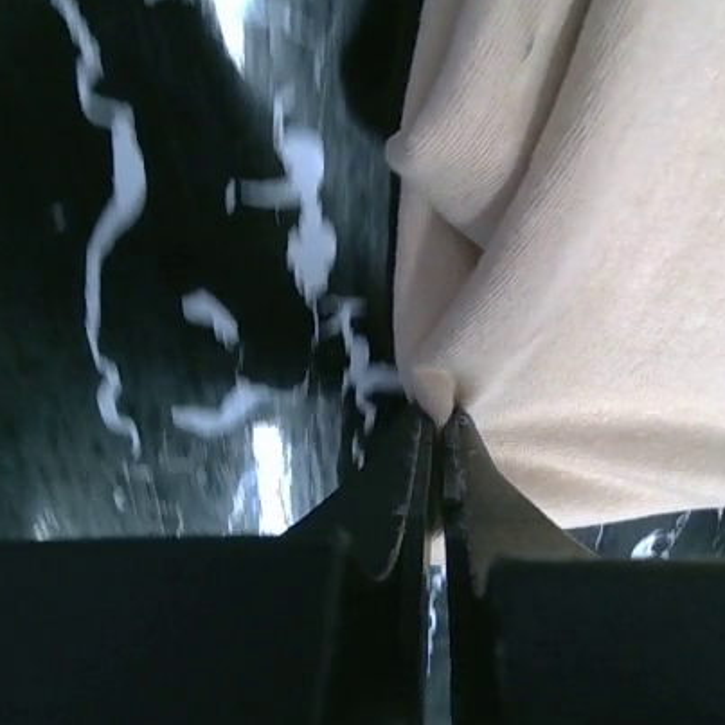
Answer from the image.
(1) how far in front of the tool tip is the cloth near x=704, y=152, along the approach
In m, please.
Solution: around 0.033 m
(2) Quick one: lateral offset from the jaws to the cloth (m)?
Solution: right 0.051 m
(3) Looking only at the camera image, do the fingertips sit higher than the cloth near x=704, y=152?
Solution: no
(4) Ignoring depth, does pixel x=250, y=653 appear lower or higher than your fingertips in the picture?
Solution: lower
